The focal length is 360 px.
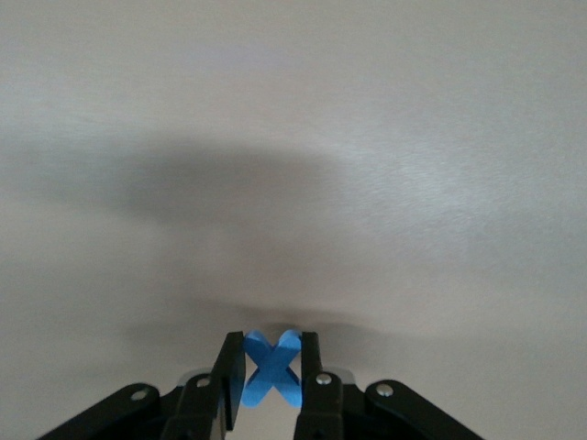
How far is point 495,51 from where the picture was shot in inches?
6.07

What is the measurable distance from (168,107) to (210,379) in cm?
11.5

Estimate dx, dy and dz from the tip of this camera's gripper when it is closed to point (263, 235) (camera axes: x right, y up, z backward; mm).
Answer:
(-4, 53, -1)

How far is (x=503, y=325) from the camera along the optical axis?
0.168 m

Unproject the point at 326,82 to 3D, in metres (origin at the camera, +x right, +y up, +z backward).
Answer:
(0.014, 0.062, -0.156)

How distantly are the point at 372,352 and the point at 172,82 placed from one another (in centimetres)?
15.5

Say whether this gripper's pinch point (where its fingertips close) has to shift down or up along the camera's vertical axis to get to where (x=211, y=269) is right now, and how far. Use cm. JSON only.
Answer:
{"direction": "up", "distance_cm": 3.7}

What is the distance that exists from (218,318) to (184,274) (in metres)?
0.026

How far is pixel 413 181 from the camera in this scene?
161 mm

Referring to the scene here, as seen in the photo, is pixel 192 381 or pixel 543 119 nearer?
pixel 192 381

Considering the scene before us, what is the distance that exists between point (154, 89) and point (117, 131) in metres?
0.025

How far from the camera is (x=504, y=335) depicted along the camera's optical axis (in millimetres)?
169

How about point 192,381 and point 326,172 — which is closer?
point 192,381

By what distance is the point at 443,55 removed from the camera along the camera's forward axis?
6.09 inches

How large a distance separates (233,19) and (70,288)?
0.145m

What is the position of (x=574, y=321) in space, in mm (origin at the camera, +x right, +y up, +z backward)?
(133, -48, -168)

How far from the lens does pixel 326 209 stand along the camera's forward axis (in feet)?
0.535

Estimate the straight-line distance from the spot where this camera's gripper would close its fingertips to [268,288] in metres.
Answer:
0.029

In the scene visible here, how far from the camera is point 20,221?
6.43 inches

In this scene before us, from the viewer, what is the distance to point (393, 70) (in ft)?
0.511

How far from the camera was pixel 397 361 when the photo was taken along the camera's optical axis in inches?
6.70

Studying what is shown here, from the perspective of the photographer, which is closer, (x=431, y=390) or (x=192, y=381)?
(x=192, y=381)

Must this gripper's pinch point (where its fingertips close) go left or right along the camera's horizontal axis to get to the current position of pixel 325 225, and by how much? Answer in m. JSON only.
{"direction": "right", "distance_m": 0.024}

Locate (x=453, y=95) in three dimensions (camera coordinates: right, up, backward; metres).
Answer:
(0.070, 0.056, -0.157)

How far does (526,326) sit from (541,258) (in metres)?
0.033
